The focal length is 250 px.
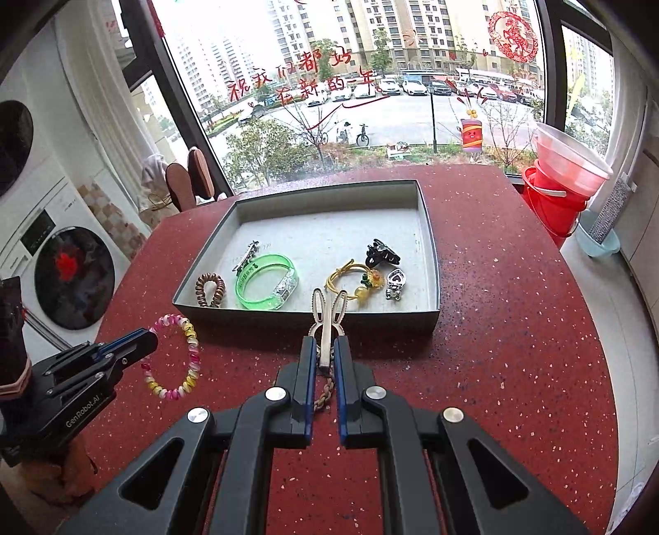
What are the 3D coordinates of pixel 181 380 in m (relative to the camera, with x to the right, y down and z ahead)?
(-0.161, 0.113, 0.240)

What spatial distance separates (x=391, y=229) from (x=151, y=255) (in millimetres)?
465

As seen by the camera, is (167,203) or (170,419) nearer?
(170,419)

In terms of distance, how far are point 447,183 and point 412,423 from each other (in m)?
0.394

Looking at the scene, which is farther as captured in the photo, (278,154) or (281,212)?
(278,154)

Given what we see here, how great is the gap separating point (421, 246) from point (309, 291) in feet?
0.461

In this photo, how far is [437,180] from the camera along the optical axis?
1.192ft

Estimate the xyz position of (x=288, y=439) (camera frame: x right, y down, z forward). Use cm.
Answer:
(-1.0, 4.9, 6.7)

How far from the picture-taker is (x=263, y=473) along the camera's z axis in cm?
4.9

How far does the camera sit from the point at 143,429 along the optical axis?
20.4 cm

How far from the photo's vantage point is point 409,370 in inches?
7.74

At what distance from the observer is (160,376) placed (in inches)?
9.75

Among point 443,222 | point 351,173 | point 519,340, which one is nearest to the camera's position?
point 519,340

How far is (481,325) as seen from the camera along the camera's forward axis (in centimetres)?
20.2

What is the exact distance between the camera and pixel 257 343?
25.1 cm

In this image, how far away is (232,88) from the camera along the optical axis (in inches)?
33.31

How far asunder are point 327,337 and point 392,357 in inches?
4.02
